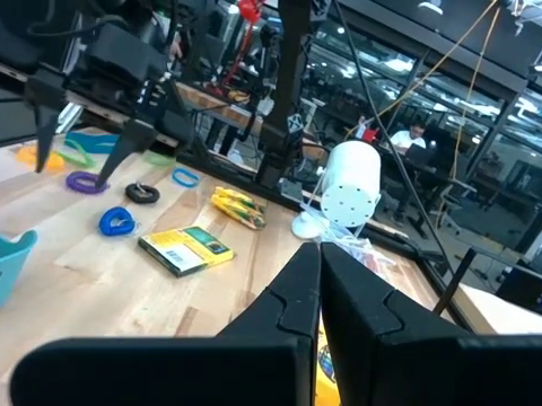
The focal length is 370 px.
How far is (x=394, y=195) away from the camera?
3743 millimetres

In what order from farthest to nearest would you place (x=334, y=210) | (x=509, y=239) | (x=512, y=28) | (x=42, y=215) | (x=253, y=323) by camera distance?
(x=509, y=239) > (x=512, y=28) > (x=334, y=210) > (x=42, y=215) > (x=253, y=323)

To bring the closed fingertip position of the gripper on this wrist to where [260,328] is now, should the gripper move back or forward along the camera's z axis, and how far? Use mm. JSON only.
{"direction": "back", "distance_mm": 48}

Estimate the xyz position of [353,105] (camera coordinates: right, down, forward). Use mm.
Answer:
(880, -1033, 3841)

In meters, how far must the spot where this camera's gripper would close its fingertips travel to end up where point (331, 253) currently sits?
0.013

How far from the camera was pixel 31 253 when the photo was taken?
35.5 cm

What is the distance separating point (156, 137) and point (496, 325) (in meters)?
0.340

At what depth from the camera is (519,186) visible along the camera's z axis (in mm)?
3754

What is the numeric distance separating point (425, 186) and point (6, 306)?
4069 millimetres

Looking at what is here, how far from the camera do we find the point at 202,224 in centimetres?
55.0

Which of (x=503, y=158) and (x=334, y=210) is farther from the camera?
(x=503, y=158)

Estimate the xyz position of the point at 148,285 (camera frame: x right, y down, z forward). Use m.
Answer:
(-0.124, 0.084, 0.381)

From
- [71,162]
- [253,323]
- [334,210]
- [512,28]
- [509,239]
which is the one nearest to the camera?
[253,323]

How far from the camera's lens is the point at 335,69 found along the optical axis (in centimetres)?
375.8

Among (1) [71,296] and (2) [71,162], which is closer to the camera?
(1) [71,296]

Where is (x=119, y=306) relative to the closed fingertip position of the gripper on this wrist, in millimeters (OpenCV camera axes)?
(-153, 75, 231)

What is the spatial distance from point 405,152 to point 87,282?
387.3 cm

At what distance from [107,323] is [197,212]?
280 millimetres

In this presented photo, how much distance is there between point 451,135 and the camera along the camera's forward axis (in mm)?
3734

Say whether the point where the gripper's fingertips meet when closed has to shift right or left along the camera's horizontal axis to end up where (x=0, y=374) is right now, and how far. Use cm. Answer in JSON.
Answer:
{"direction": "left", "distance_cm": 19.0}

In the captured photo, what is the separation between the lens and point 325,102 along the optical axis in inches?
152.31

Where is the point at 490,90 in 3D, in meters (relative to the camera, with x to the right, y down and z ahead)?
(2.225, -1.138, 3.579)

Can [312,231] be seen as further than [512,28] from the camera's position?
No

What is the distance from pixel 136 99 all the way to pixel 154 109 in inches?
0.75

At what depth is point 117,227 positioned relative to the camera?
0.442m

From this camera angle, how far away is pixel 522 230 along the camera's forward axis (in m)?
3.855

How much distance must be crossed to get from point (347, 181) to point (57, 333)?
45.9cm
